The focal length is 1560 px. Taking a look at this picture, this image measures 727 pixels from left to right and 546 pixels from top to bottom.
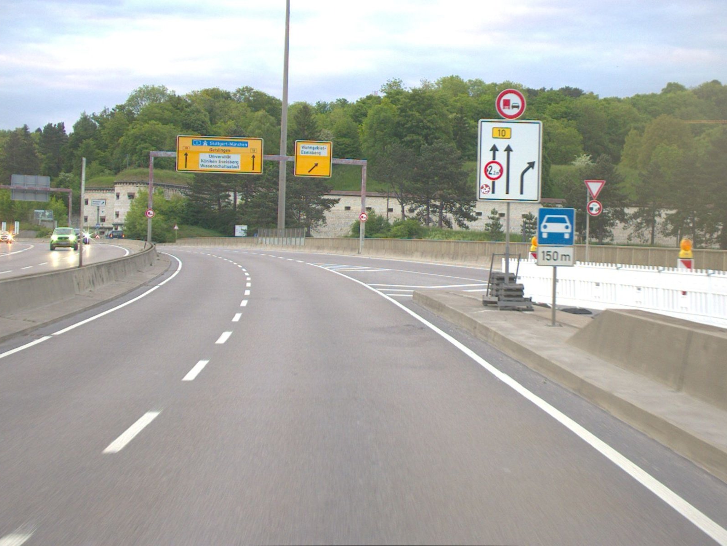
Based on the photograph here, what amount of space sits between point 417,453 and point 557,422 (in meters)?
2.33

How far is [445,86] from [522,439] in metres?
18.8

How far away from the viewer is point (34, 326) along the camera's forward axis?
84.1ft

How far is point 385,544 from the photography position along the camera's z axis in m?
8.02

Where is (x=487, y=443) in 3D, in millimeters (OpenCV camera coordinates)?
(964, 1315, 12108)

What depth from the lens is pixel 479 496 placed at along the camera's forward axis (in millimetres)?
9635

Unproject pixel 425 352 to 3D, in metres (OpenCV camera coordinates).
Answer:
(0.89, 1.13, 22.21)

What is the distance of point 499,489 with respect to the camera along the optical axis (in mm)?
9957

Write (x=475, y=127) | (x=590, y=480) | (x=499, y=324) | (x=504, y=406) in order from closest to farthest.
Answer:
(x=590, y=480) → (x=504, y=406) → (x=499, y=324) → (x=475, y=127)

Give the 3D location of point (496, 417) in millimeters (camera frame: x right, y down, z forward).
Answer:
(1198, 1286, 13991)

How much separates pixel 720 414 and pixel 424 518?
14.4 ft

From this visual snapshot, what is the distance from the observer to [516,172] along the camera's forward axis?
99.9ft

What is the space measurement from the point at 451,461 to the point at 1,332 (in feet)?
46.2

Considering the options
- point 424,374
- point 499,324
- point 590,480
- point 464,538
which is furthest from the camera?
point 499,324

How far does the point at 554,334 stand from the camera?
22.5 m

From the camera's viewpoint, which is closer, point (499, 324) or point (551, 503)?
point (551, 503)

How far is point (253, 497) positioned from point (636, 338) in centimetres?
853

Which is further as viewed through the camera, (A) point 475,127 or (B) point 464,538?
(A) point 475,127

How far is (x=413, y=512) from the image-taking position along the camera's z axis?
9.06 metres

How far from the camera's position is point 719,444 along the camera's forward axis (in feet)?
35.0

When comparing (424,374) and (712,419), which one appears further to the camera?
(424,374)

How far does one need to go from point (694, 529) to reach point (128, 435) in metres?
5.62

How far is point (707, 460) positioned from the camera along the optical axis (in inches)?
427
